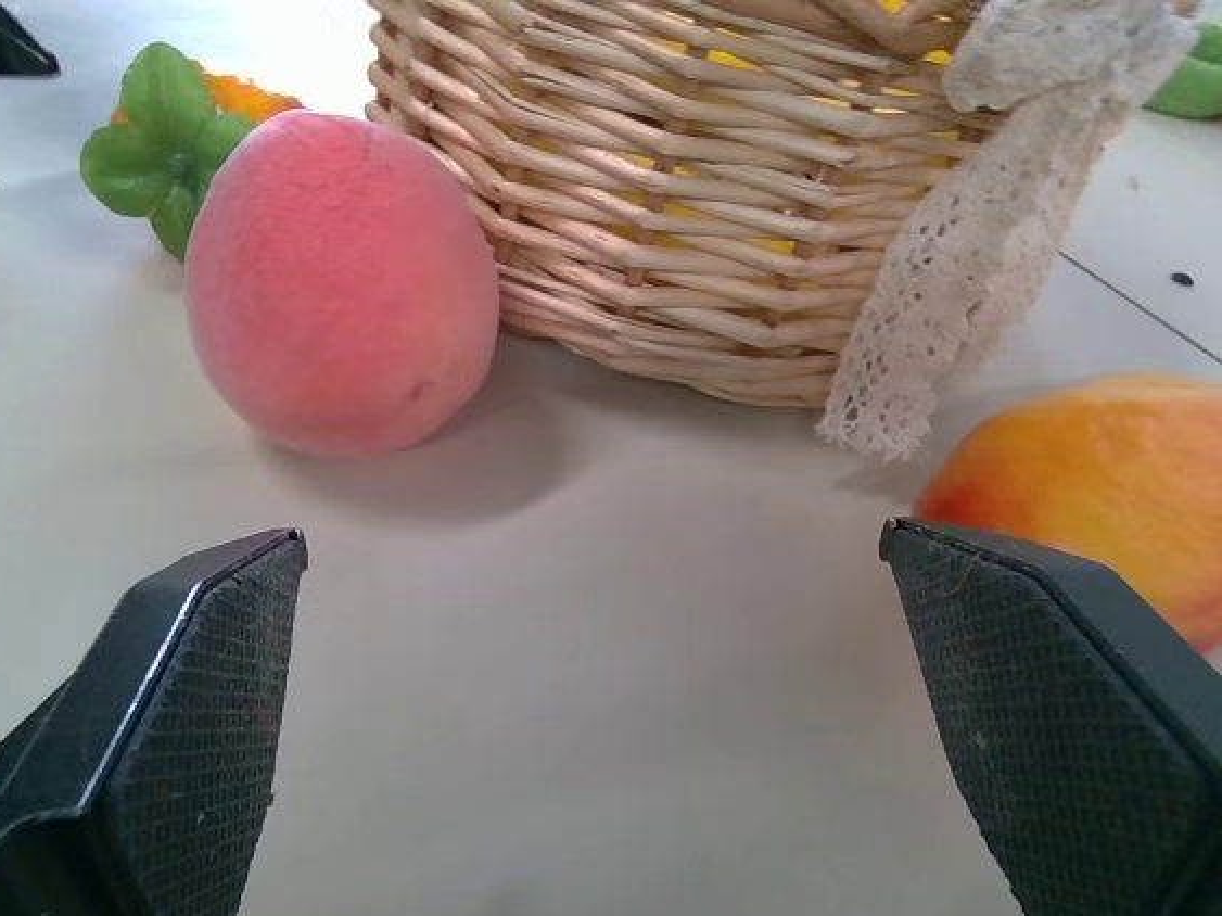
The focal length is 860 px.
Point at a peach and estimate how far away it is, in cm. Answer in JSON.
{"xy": [346, 285], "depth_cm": 16.9}
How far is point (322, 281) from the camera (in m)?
0.17
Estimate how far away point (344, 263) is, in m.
0.17
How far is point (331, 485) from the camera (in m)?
0.21
